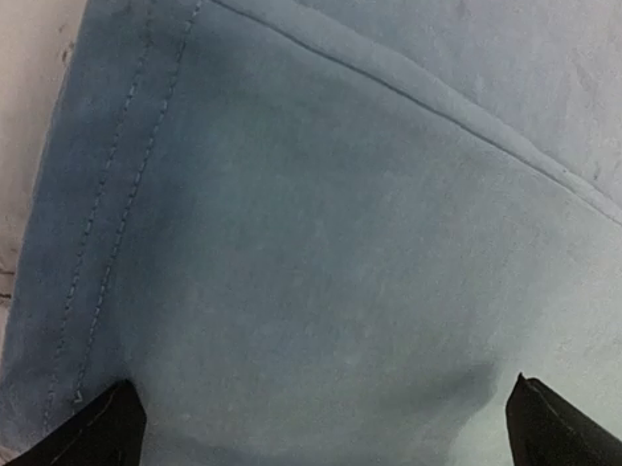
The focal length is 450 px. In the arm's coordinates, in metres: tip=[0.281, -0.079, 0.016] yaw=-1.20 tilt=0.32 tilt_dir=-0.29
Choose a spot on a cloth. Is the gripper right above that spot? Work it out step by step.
Cloth: at (389, 150)
Spot straight below the gripper: (316, 388)
Error right in the picture ≈ 0.017 m
Error up in the picture ≈ 0.059 m
Picture right, in the arm's axes = (cos(yaw), sin(yaw)) = (cos(-1.20), sin(-1.20)) = (0.362, -0.932)
Picture up, in the arm's axes = (-sin(yaw), cos(yaw)) = (0.932, 0.362)
Move = error right · picture right + error up · picture up = 0.017 · (0.362, -0.932) + 0.059 · (0.932, 0.362) = (0.061, 0.006) m
New position = tip + move = (0.281, -0.079) + (0.061, 0.006) = (0.342, -0.073) m
Length of the move = √(0.061² + 0.006²) = 0.061 m
Lined up (within 0.02 m)? 0.061 ≥ 0.02, so no
